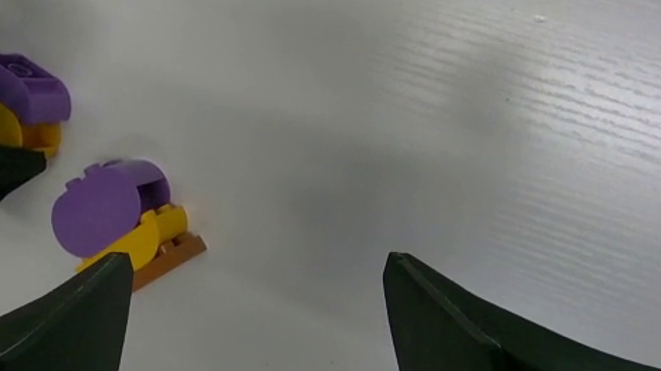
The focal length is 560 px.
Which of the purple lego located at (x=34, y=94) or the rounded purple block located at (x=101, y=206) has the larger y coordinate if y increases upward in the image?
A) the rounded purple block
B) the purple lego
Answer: B
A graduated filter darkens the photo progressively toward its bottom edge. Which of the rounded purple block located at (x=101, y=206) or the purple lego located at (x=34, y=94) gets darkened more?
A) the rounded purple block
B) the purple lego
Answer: A
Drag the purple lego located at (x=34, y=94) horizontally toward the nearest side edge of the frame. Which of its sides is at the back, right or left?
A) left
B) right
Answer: B
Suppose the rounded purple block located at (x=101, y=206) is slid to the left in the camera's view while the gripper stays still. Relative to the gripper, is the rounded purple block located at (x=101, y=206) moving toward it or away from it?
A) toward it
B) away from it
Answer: B
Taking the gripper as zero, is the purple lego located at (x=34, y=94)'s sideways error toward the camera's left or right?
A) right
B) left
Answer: B
